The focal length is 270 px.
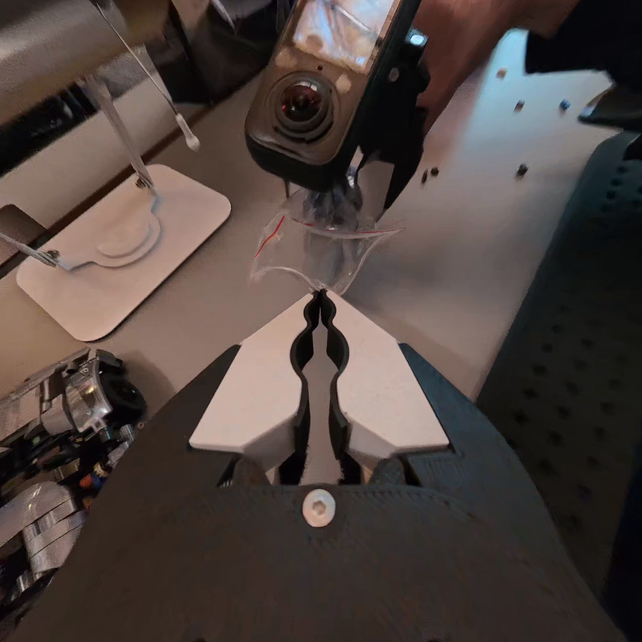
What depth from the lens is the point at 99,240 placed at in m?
0.315

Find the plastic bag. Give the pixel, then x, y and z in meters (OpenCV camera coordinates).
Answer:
(323, 250), at (0.001, -0.044, 0.169)

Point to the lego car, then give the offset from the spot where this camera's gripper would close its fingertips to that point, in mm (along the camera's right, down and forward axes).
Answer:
[66, 417], offset (-181, 84, 39)

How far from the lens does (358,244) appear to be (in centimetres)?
18.1

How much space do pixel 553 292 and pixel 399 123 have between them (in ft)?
0.659

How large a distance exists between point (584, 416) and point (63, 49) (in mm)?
437

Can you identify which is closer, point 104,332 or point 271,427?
point 271,427

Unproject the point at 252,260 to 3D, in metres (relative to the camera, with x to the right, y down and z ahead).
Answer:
(-0.076, -0.068, 0.300)

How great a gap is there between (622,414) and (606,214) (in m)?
0.195

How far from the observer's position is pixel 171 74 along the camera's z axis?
39.8 centimetres

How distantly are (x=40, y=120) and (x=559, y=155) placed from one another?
4.659 feet

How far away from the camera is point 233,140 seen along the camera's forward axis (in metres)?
0.389

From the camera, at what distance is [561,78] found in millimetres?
385

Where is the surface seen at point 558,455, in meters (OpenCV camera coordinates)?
(0.165, 0.094, 0.187)

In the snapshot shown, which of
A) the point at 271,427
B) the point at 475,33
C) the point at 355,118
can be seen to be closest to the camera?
the point at 271,427

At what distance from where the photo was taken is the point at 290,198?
165 mm

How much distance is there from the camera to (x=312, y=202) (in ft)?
0.512

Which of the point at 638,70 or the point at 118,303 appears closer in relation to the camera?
the point at 638,70

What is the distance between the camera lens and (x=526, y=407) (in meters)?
0.201
